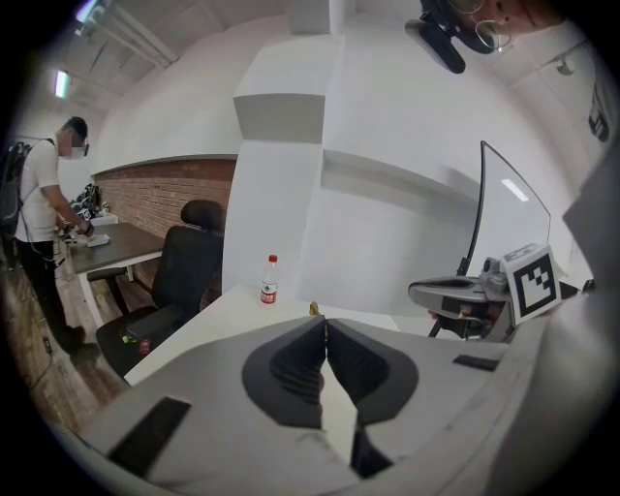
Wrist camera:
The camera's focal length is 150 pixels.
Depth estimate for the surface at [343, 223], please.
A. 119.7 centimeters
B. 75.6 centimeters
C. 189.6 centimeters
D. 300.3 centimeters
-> B
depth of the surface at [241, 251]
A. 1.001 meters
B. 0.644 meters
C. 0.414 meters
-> B
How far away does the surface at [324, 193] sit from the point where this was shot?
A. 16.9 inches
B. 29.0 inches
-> B
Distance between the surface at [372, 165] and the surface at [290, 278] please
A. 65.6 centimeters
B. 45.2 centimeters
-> A
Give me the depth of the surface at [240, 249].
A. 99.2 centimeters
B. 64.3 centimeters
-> B
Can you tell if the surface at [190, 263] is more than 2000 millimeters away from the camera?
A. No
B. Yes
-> A
